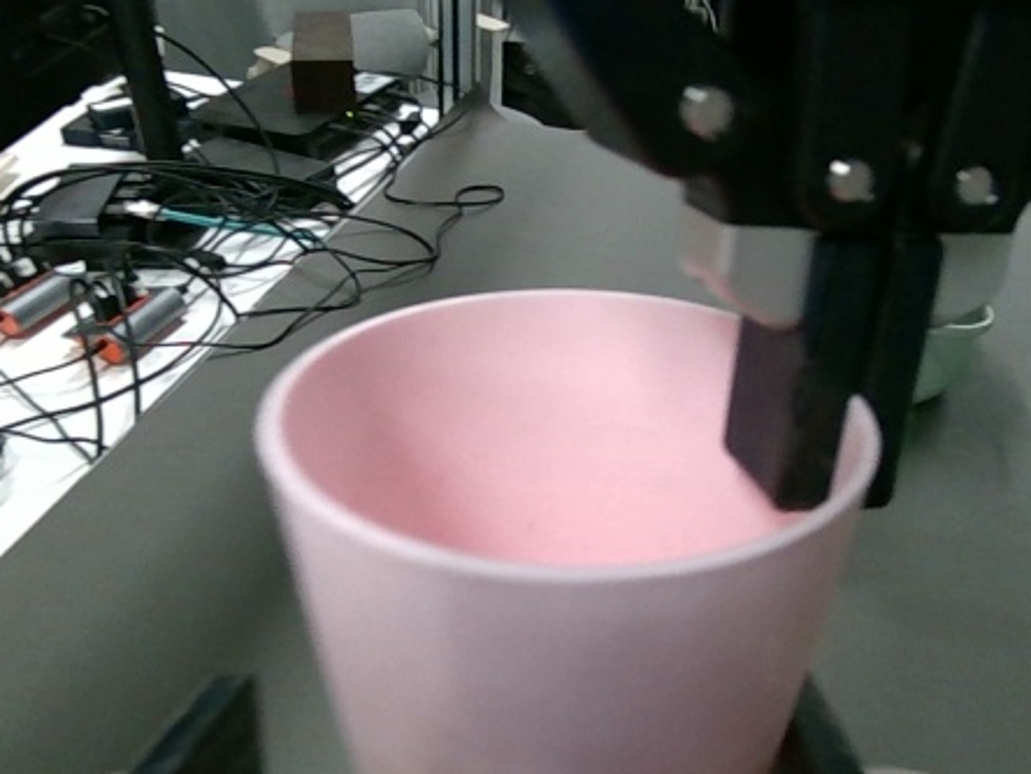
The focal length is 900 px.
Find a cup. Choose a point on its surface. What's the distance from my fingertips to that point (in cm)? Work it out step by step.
Where the fingertips would meet: pixel (512, 731), depth: about 16.4 cm
Cup: pixel (563, 614), depth: about 9.5 cm
Forward = object depth - fingertip depth = 9.5 - 16.4 = -6.9 cm
Right of the fingertips: about 1.0 cm
Down from the fingertips: about -3.9 cm
Straight-line distance = sqrt(forward^2 + right^2 + down^2) = sqrt((-6.9)^2 + 1.0^2 + (-3.9)^2) = 8.0 cm
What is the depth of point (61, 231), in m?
0.900
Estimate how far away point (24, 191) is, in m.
0.956
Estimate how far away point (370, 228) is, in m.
1.021
